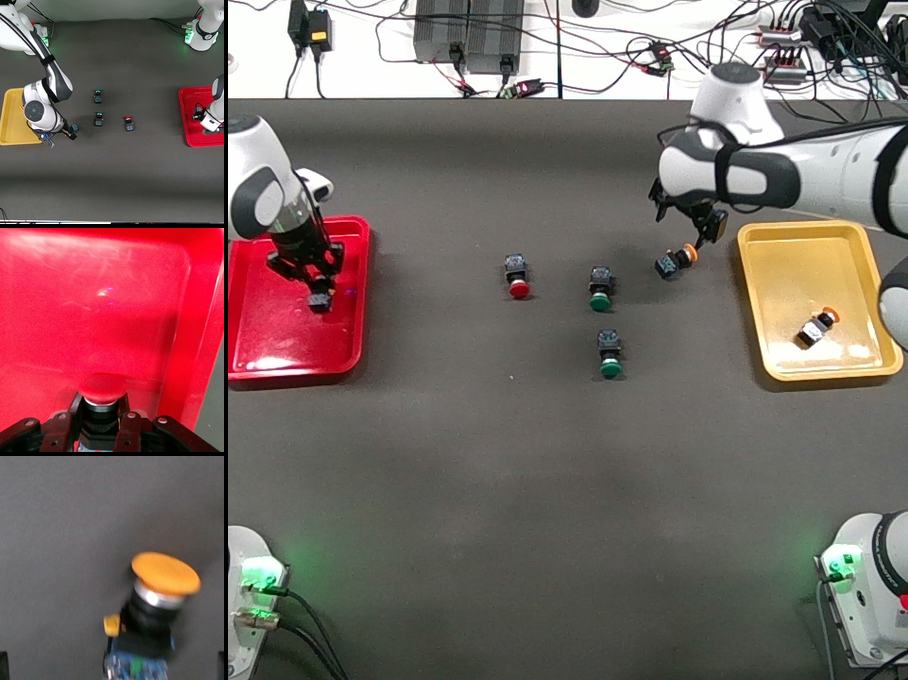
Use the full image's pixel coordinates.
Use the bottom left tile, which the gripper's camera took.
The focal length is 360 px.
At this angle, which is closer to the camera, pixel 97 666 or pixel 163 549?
pixel 163 549

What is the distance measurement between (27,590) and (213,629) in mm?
120

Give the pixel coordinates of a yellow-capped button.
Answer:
(150, 625)

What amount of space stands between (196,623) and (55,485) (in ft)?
0.400

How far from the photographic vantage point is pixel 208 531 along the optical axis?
209 mm

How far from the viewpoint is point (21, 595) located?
22.6 centimetres

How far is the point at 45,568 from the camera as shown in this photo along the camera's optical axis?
0.220 metres

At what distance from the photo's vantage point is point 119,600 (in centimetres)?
22.5

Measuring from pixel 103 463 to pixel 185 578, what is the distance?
0.079m

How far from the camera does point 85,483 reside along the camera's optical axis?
20.2 cm

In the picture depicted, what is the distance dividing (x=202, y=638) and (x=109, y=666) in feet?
0.208

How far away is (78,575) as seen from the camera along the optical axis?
22.1 cm

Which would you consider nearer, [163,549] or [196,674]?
[163,549]

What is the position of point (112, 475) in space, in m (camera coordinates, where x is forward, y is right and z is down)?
(0.200, 0.001, -0.053)

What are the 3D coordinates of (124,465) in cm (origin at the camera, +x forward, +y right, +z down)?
(19.8, 0.7, -5.8)

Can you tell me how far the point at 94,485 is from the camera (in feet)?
0.664

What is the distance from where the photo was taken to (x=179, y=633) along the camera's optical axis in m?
0.231
